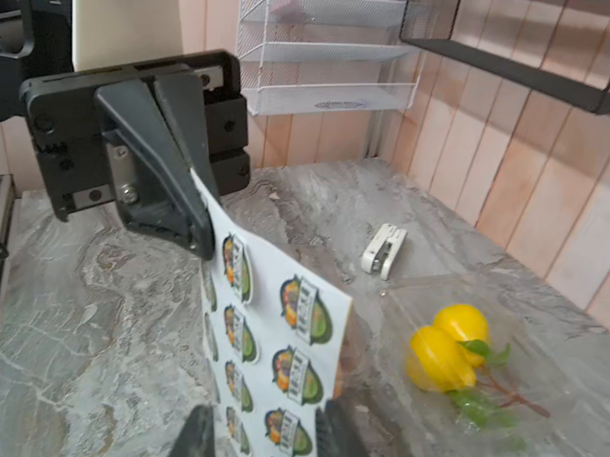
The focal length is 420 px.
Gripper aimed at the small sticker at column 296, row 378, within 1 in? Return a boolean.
True
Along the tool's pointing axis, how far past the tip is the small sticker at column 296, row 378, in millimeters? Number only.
23
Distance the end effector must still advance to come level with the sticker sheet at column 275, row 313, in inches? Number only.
1.2
